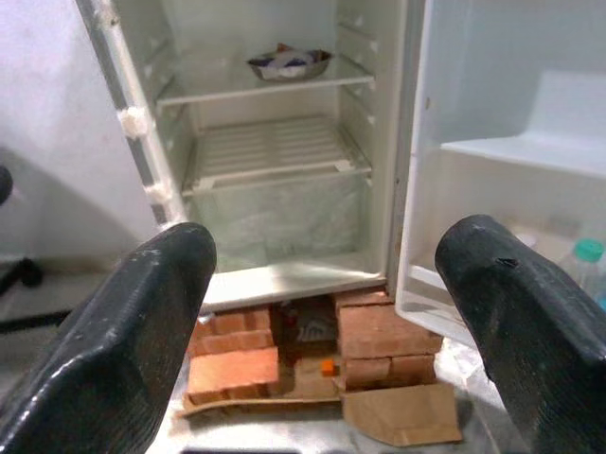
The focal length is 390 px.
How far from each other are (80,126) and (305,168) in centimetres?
60.7

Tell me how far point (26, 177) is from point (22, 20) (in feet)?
1.265

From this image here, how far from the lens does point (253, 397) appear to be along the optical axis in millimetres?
823

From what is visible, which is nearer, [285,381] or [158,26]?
[158,26]

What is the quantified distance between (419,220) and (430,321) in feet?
0.650

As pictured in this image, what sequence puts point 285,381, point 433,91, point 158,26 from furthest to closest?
point 285,381 > point 158,26 > point 433,91

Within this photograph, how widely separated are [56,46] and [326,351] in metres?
0.926

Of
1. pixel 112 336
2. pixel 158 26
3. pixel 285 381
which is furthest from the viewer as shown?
pixel 285 381

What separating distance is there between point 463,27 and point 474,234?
1.395ft

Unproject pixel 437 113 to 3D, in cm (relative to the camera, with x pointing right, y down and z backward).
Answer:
(16.0, -13.8, -46.6)

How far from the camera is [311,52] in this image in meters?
0.707

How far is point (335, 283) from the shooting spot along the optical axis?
81.3 cm

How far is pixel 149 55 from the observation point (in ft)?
2.012

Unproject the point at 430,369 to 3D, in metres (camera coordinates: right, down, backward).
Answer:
(0.266, 0.306, -0.820)

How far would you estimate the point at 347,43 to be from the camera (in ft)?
2.512

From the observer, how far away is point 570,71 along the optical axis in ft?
1.380

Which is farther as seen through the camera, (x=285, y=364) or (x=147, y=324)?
(x=285, y=364)

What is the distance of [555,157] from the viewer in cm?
43.2

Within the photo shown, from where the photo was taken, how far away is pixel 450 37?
0.422 metres

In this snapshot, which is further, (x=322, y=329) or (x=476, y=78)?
(x=322, y=329)

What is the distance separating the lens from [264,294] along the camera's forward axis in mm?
797

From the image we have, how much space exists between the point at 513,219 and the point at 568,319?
1.745 ft

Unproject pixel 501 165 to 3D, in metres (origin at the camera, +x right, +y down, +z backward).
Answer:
(0.254, -0.079, -0.498)
